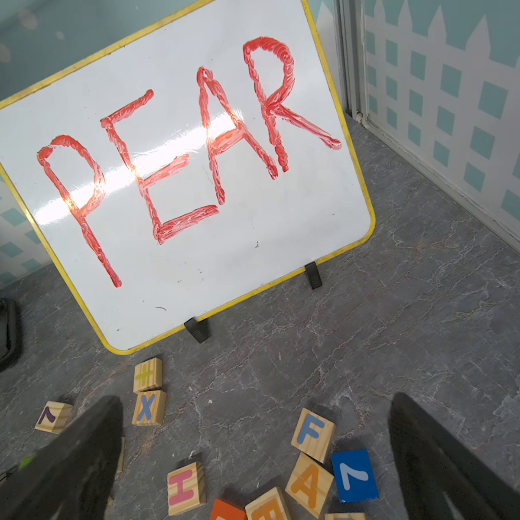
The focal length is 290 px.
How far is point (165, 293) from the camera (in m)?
0.34
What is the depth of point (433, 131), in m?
0.42
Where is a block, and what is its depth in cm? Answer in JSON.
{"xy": [309, 483], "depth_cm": 23.8}
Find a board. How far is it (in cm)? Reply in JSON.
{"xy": [252, 252], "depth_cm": 34.2}
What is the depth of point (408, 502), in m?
0.09
